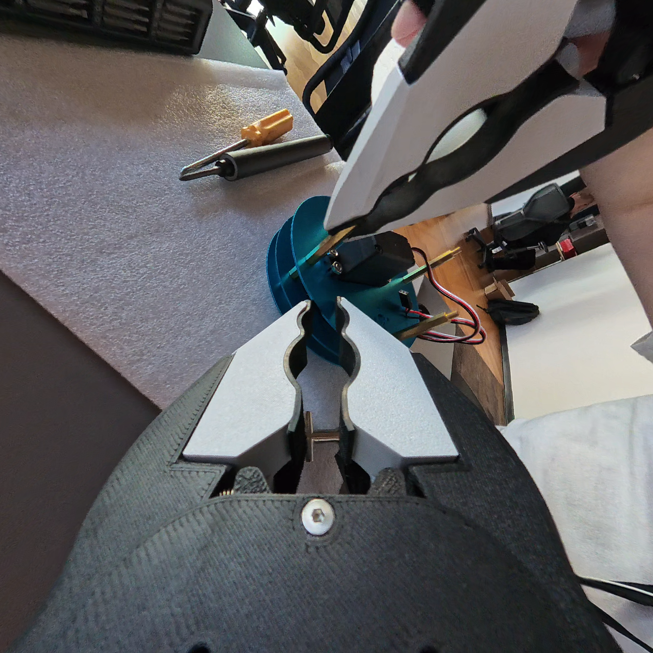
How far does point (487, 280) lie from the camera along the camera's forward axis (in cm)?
371.8

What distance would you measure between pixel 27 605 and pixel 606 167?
0.421m

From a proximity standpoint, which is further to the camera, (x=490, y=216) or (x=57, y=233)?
(x=490, y=216)

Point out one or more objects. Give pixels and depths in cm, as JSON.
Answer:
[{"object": "black servo", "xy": [374, 257], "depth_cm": 15.2}, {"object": "black tool handle", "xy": [275, 155], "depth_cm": 21.3}, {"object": "white foam mat", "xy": [141, 212], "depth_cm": 14.3}, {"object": "yellow-handled screwdriver", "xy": [266, 129], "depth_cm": 21.5}]

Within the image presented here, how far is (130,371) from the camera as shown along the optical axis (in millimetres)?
117

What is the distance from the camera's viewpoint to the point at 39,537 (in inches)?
3.42

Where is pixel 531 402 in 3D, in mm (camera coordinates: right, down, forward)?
(1755, 653, 2343)

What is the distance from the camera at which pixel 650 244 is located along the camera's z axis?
10.20 inches

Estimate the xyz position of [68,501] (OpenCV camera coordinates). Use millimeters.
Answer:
(-88, 60, 94)

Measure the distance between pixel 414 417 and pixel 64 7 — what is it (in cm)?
26.2

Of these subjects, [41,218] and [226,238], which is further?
[226,238]

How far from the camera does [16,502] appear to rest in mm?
86

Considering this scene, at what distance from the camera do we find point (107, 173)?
0.454 ft

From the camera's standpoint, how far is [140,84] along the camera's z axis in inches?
6.70

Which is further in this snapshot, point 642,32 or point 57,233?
point 57,233

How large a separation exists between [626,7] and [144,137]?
0.208 meters

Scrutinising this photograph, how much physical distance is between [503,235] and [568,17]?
392.3 centimetres

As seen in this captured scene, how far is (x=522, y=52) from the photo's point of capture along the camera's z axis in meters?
0.075
